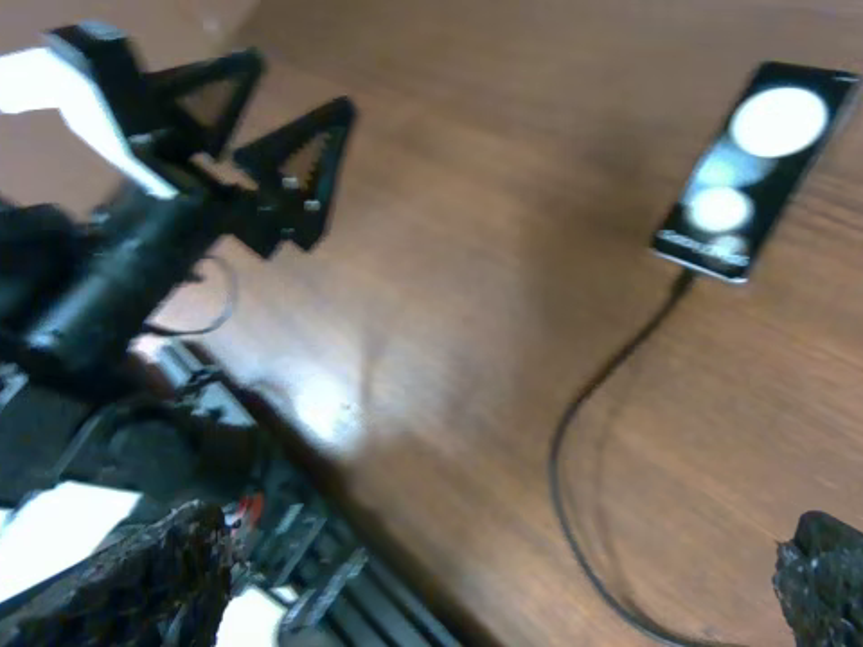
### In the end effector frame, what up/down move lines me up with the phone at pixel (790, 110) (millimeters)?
Looks like 38mm up.

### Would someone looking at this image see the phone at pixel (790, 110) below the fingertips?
No.

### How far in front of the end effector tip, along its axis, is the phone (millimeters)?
The phone is 353mm ahead.

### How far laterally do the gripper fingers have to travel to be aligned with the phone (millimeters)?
It's 187mm to the right.

